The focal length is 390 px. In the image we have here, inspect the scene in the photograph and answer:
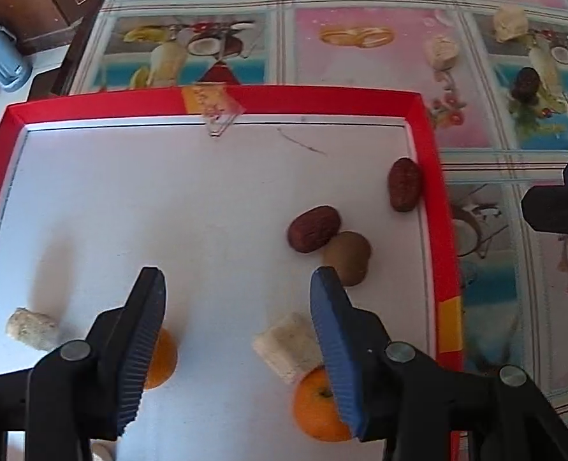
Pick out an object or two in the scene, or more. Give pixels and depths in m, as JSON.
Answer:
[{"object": "red-rimmed white tray", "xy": [428, 155], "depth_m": 0.195}]

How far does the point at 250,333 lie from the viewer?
0.185 m

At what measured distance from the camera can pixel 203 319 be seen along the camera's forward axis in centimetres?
18.7

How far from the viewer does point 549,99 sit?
0.747 ft

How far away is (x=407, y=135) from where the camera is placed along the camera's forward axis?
222 mm

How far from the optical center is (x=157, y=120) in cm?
22.3

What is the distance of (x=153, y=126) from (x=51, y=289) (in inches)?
4.55

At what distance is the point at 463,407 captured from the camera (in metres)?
0.072

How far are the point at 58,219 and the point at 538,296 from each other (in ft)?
0.922

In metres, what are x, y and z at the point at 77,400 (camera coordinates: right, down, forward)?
(-0.039, 0.035, 0.065)

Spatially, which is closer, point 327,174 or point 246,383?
point 246,383

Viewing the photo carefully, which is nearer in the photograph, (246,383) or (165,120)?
(246,383)

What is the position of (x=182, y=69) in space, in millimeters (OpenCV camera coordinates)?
(-69, -111, 248)

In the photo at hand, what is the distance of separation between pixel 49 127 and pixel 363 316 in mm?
233

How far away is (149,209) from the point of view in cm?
20.6

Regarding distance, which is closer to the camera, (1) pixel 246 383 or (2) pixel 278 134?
(1) pixel 246 383

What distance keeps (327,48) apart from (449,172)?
119mm

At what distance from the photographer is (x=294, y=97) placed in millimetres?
207
